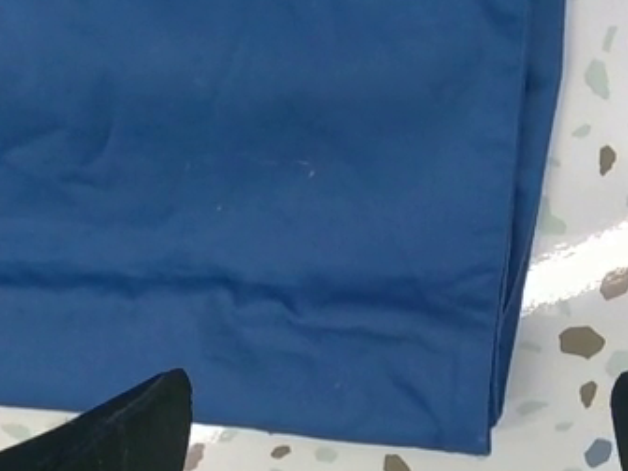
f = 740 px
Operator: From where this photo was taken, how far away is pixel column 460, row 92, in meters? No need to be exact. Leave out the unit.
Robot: 0.31
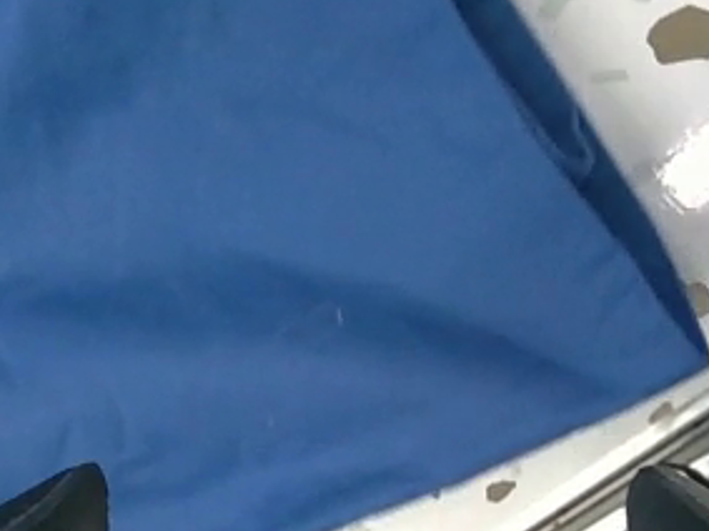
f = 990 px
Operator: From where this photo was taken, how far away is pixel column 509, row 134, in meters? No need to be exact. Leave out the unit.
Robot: 0.29
